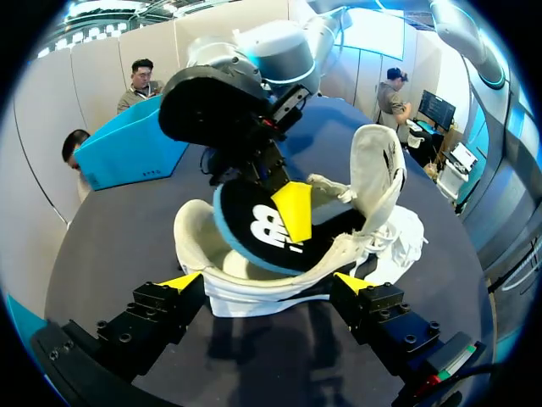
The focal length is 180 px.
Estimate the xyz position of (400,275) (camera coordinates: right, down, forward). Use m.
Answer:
(0.147, 0.076, 0.151)

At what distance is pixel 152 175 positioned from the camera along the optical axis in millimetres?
328

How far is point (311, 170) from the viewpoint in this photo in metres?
0.33

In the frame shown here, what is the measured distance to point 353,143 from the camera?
0.12 meters

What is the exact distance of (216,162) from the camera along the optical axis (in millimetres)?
169

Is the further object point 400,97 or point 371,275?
point 400,97

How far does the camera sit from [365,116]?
1.985 ft

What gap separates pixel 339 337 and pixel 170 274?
8.52 inches

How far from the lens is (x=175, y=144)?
14.03 inches

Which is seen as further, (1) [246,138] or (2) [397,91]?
(2) [397,91]

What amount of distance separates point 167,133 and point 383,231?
19.6 centimetres

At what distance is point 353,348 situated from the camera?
0.13 metres

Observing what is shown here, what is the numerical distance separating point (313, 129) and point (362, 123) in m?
0.24

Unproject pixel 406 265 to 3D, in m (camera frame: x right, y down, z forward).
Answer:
(0.153, 0.064, 0.148)

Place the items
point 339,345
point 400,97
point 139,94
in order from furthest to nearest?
point 400,97 > point 139,94 > point 339,345

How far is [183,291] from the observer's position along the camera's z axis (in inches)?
3.06

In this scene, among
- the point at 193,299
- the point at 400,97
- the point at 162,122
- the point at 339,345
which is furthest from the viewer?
the point at 400,97

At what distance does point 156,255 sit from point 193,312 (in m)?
0.17

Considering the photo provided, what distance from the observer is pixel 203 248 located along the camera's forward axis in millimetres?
128

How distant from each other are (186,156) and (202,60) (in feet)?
0.91

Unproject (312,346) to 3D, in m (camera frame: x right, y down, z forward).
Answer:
(0.045, 0.143, 0.141)

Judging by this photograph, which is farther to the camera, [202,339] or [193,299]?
[202,339]
